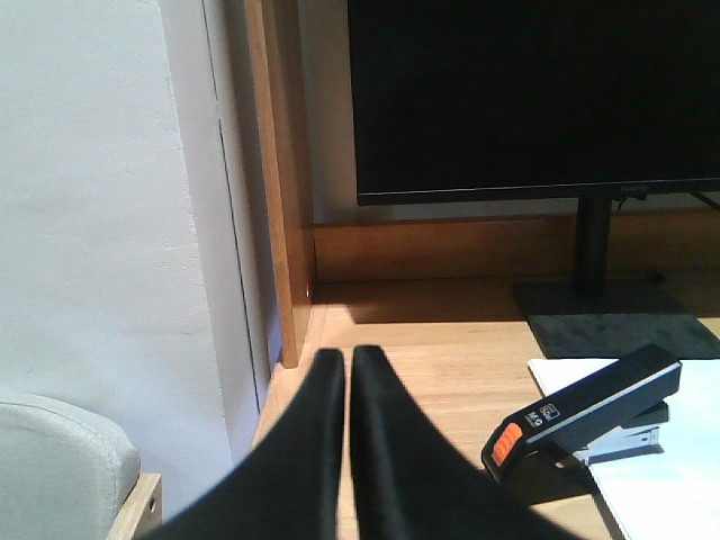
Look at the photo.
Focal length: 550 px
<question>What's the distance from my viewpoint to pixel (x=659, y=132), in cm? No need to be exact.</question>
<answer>51cm</answer>
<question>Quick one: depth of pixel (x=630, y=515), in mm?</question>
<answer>357mm</answer>
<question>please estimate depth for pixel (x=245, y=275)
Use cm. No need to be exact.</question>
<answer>67cm</answer>
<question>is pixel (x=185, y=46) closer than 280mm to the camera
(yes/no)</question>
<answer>No</answer>
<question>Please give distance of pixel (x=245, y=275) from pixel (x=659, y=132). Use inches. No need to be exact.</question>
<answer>18in</answer>
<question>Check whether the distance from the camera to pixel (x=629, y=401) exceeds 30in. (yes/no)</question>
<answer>No</answer>
